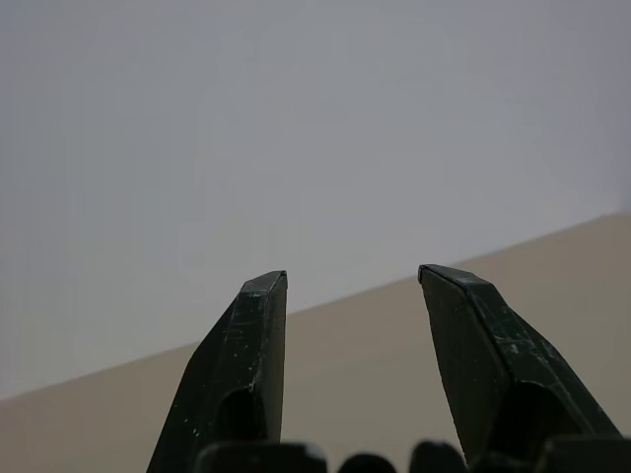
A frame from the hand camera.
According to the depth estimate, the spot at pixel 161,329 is 558 mm from the camera.
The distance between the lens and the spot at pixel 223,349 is 66 mm.
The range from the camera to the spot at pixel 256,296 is 78 mm.
